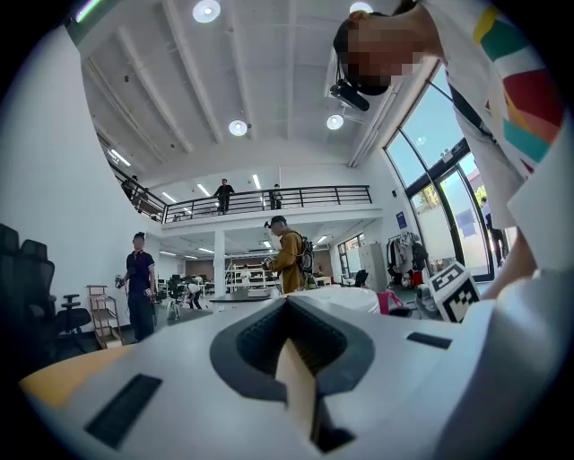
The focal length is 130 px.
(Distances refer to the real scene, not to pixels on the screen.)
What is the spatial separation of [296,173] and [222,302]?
4.468 meters

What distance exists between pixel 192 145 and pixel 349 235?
286.57 inches

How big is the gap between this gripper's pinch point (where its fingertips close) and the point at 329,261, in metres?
6.320

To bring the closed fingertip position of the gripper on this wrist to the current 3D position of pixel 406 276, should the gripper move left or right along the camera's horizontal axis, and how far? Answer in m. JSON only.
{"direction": "right", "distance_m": 3.099}

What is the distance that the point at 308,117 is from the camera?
3.630 metres

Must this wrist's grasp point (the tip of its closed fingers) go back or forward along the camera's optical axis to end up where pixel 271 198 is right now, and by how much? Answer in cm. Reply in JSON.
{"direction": "forward", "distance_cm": 412.6}

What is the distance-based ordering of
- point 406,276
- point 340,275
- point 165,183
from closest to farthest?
point 406,276 → point 165,183 → point 340,275

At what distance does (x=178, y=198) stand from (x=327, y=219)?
596.0 cm

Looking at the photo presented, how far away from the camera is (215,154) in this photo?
162.00 inches

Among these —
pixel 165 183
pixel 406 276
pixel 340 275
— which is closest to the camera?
pixel 406 276

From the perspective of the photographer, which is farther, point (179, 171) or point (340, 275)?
point (340, 275)

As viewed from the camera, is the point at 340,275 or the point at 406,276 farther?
the point at 340,275

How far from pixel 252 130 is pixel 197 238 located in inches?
154.32

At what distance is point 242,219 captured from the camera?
11.945 feet

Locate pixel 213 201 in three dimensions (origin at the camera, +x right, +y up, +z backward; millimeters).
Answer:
(-2299, 899, -3930)

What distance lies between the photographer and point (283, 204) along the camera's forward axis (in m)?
4.233

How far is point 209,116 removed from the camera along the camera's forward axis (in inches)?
118.66

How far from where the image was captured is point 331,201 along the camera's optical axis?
14.593 feet

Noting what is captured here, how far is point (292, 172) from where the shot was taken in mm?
4635

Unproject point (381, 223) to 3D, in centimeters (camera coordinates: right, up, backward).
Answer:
(329.9, 24.0, -415.3)

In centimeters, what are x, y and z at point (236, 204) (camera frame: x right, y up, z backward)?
(-156.2, 79.8, -401.0)

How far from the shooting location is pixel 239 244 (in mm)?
4673

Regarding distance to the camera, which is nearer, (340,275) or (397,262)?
(397,262)

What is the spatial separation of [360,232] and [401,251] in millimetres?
2402

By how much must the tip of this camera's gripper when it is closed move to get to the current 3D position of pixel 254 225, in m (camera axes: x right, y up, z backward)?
(-0.900, 0.168, -3.541)

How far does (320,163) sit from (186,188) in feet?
17.190

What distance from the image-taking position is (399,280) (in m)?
3.079
